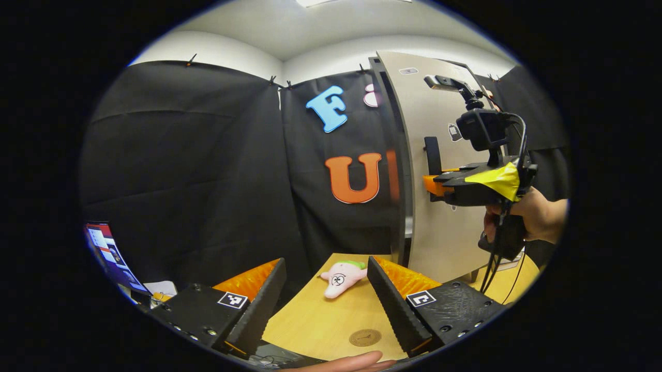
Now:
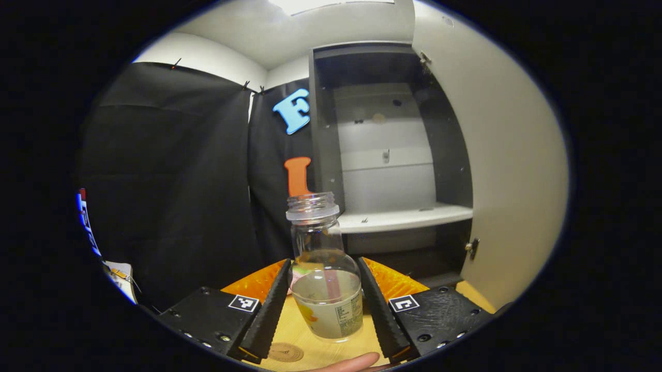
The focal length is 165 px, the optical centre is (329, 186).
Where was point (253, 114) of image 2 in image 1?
[284, 111]
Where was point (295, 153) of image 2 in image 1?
[335, 152]
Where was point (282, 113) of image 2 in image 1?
[317, 111]
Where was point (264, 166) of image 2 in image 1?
[304, 165]
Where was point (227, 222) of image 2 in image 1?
[271, 222]
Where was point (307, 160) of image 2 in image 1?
[348, 159]
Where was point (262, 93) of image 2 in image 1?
[290, 88]
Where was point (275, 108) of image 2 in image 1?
[308, 105]
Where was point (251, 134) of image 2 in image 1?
[286, 131]
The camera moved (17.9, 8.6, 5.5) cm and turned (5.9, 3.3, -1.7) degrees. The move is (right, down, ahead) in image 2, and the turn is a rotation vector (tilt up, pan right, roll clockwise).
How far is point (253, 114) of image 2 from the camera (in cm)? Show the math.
Match in image 1: (284, 111)
Lens distortion: too large to triangulate
Depth ≈ 97.6 cm
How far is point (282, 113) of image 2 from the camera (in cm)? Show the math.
Match in image 1: (317, 111)
Lens distortion: too large to triangulate
Depth ≈ 91.5 cm
